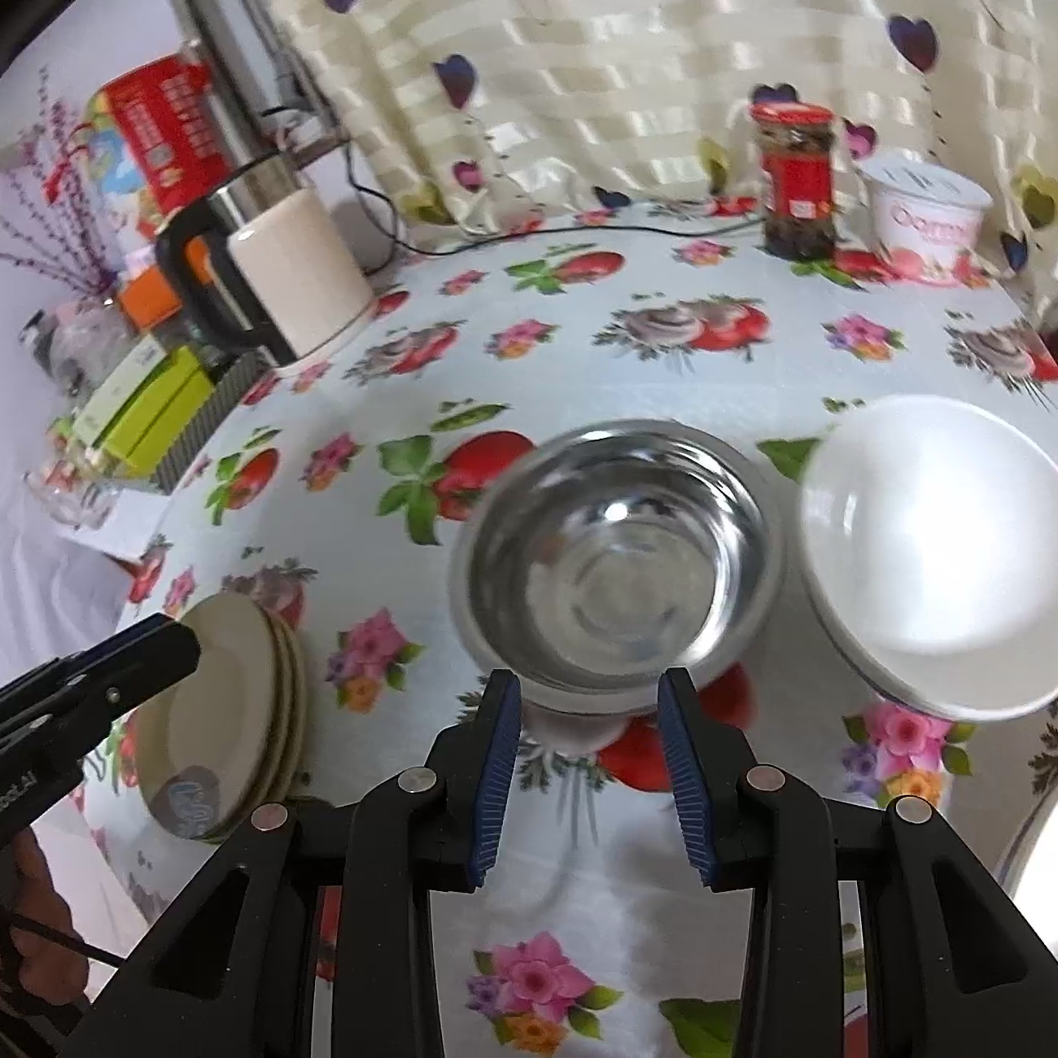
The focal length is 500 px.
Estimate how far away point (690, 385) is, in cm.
27.6
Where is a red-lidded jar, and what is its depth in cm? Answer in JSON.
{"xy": [790, 167], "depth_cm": 26.2}
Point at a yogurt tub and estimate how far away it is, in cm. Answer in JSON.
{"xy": [926, 211], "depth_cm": 23.3}
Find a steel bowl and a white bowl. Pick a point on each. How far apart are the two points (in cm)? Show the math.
Steel bowl: at (623, 553), depth ≈ 22.6 cm
White bowl: at (953, 570), depth ≈ 14.5 cm
Difference in the image plane ≈ 11.6 cm
Depth difference = 22.6 - 14.5 = 8.1 cm
Distance = √(difference in the image plane² + depth difference²) = √(11.6² + 8.1²) = 14.1 cm
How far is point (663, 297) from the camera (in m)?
0.337
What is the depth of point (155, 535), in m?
0.387
